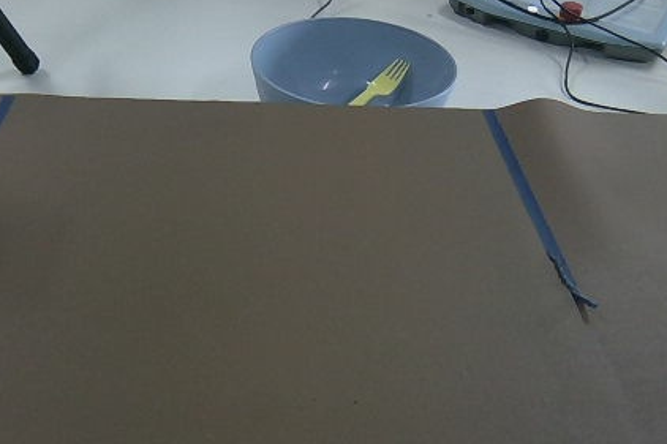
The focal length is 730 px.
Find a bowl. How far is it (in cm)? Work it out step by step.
Position in the image: (309, 60)
Edges: (250, 58), (454, 64)
Size in the image = √((454 − 250)² + (64 − 58)²) = 204 px
Real size ≈ 19.4 cm
Distance = focal length × real size / size in the image = 730 × 19.4 / 204 = 69.4 cm
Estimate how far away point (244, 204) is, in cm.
50.4
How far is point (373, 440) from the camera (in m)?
0.36
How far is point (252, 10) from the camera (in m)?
1.01
